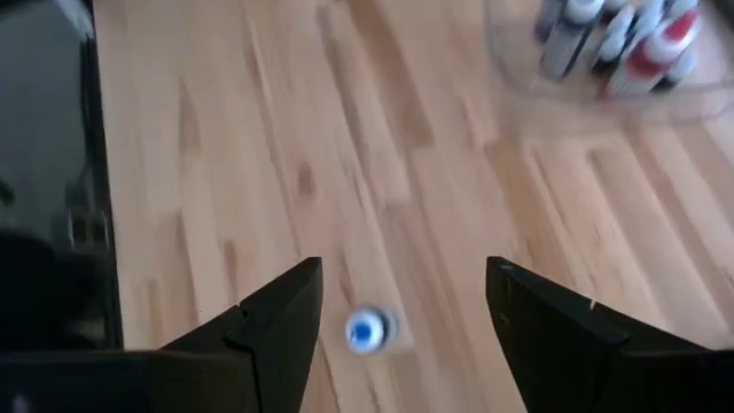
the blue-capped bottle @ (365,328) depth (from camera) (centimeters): 27.8
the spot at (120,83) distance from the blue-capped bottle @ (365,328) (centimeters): 48.9
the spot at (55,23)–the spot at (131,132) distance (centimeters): 25.9
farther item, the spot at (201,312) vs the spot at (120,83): spot at (120,83)
